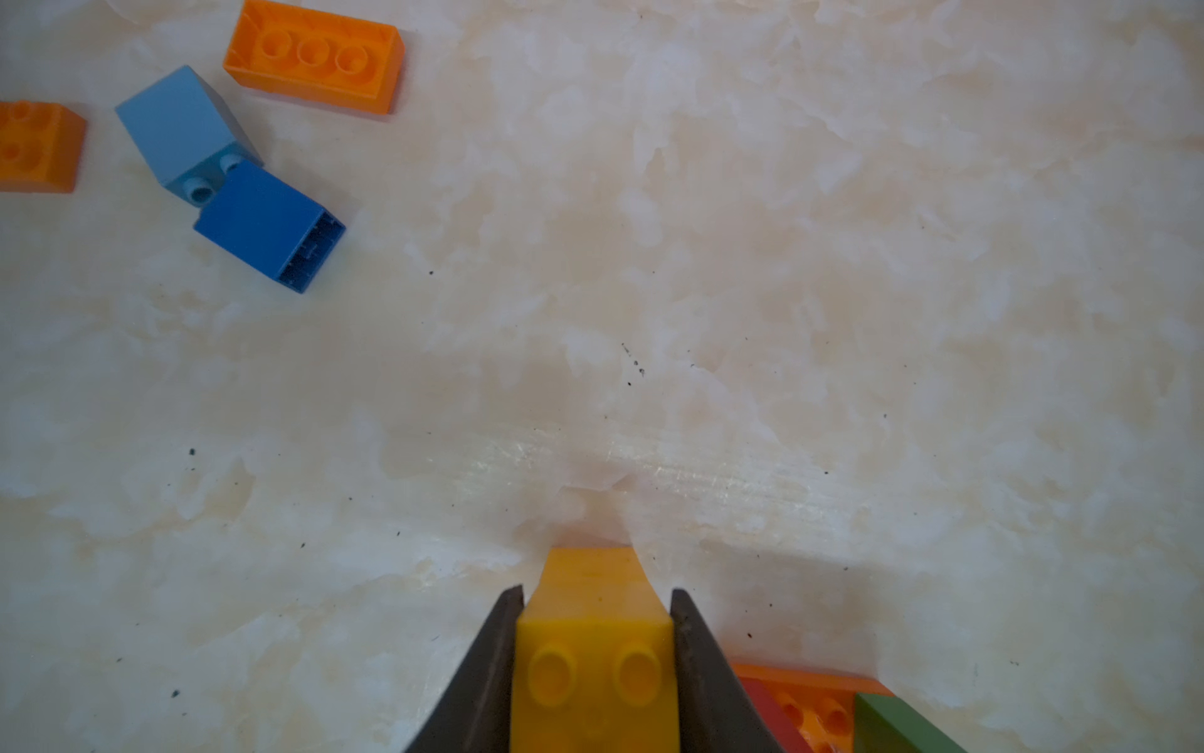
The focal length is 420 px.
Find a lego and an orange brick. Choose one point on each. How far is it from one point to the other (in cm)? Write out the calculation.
Lego: at (315, 56), depth: about 17.8 cm
Orange brick: at (813, 696), depth: about 14.3 cm
Difference in the image plane: about 29.8 cm
Depth difference = 17.8 - 14.3 = 3.5 cm
Straight-line distance = sqrt(difference in the image plane^2 + depth difference^2) = sqrt(29.8^2 + 3.5^2) = 30.0 cm
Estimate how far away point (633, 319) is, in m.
0.171
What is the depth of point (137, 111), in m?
0.164
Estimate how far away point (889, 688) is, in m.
0.153
